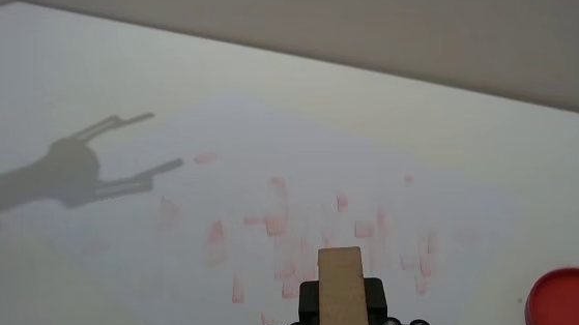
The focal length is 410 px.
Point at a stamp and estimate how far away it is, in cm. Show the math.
Position in the image: (342, 309)
Edge pixels: (318, 313), (367, 310)
Size in the image = sqrt((367 - 318)^2 + (313 - 310)^2) = 49 px
Real size: about 1.8 cm
Depth = focal length * real size / size in the image = 410 * 1.8 / 49 = 15.1 cm
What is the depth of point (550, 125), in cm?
34.3
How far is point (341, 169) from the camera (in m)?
0.32
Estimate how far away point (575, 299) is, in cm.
23.1
